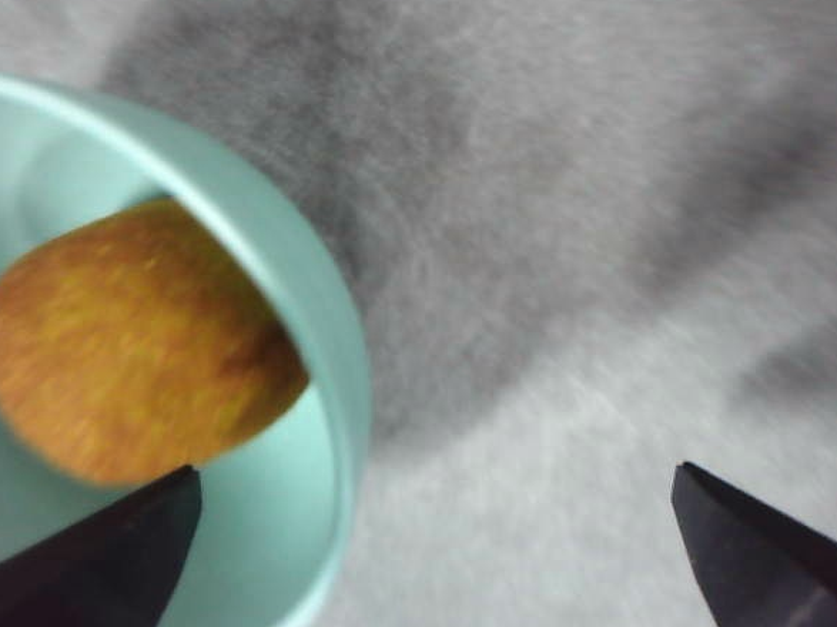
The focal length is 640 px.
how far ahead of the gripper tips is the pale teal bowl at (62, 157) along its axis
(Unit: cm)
3.3 centimeters.
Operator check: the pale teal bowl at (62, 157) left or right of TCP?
Left.
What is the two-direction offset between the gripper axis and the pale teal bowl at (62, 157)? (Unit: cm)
Left: 7.8 centimeters, up: 5.7 centimeters.
